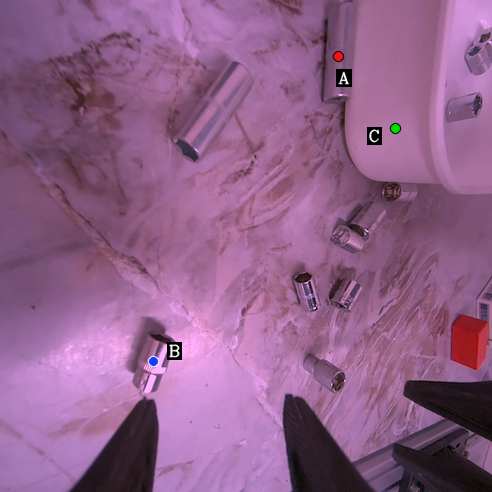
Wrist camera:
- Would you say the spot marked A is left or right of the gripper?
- Right
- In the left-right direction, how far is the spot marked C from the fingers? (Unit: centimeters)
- Right 10.1 cm
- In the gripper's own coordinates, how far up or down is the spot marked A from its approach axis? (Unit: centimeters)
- Up 11.4 cm
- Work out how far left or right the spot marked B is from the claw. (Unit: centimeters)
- Left 3.4 cm
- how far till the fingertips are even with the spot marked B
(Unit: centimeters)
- 3.9 cm
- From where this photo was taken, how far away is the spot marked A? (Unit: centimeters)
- 17.0 cm
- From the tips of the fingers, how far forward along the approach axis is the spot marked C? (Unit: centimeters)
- 11.2 cm
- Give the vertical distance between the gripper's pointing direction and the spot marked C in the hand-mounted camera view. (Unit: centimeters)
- Up 7.8 cm
